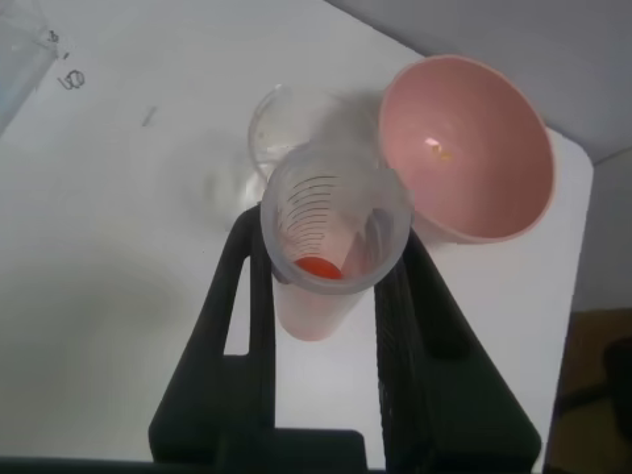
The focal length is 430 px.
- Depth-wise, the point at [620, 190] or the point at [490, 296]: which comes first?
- the point at [490, 296]
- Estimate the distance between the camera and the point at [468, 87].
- 0.359 meters
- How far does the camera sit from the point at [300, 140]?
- 0.363 meters
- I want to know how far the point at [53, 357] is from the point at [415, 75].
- 0.327 meters
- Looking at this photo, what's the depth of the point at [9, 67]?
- 0.282 meters
